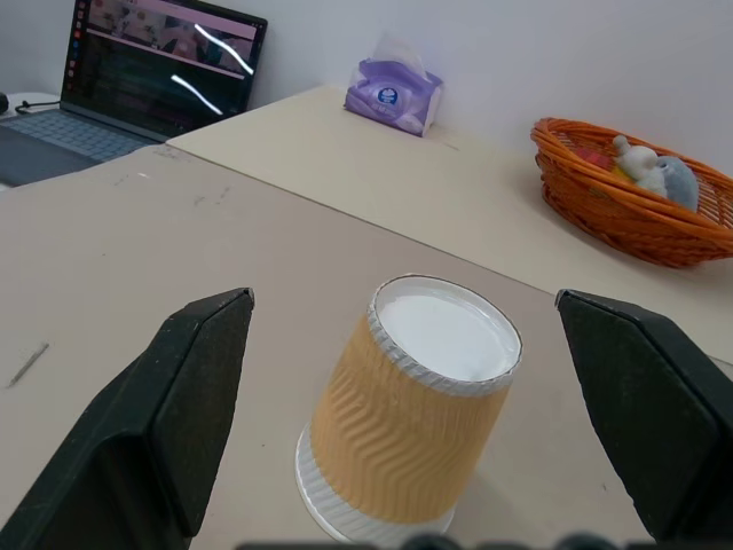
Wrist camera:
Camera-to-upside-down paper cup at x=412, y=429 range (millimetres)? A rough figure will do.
151 millimeters.

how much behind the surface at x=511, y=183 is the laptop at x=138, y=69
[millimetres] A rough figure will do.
183 millimeters.

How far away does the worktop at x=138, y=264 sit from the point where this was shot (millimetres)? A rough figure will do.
254 millimeters.

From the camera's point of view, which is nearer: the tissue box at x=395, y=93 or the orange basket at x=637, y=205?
The orange basket.

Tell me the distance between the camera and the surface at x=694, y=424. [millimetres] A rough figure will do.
62 millimeters.

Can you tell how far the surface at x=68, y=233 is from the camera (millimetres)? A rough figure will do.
259 millimeters.

